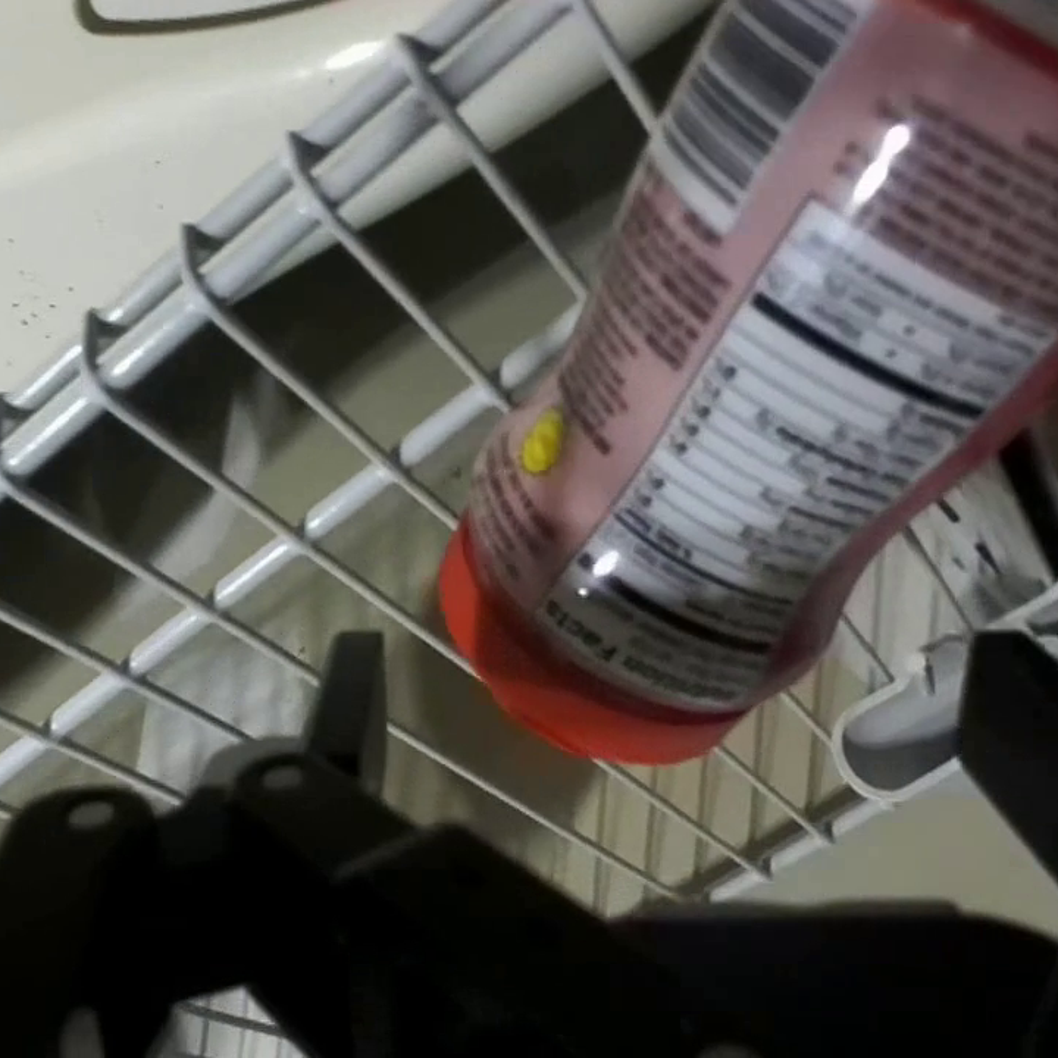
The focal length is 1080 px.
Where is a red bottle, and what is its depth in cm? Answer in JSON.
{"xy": [794, 381], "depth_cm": 14.3}
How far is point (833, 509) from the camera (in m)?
0.154
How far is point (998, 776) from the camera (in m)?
0.150
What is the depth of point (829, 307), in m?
0.136
